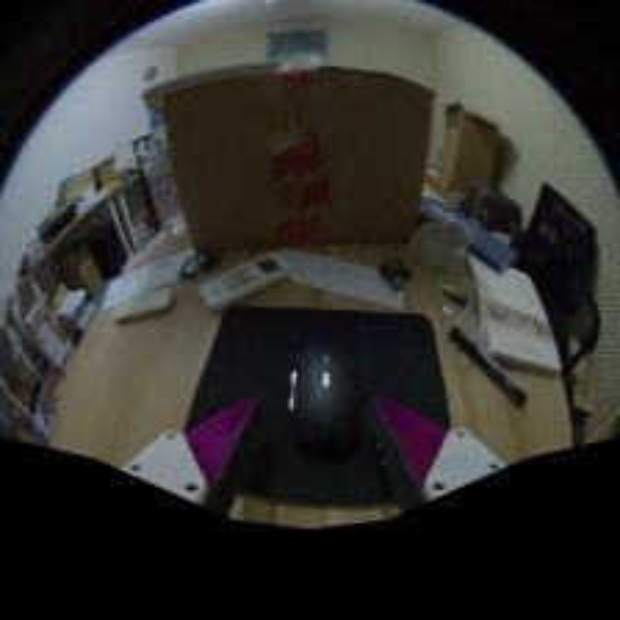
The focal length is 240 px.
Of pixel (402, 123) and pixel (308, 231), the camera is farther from pixel (308, 231).
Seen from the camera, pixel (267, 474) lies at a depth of 0.166 meters.
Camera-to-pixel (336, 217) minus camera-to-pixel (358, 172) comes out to 0.056 meters.
